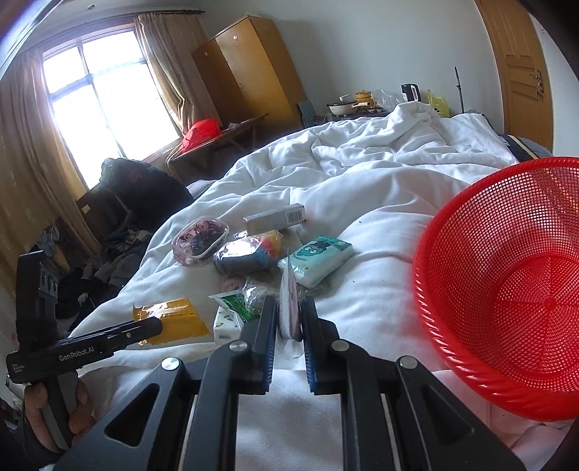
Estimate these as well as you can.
Give me the range from the camera to the surface at 323,295. Answer: It's about 22.7 cm away.
How long would a straight line from the surface at 278,326 to the surface at 323,295 be? Answer: roughly 13.3 cm
What's the range from the camera to the surface at 137,146? Answer: Depth: 160.5 cm.
What is the range offset of the surface at 223,88 behind the surface at 409,243? Answer: It's 176.7 cm farther away.
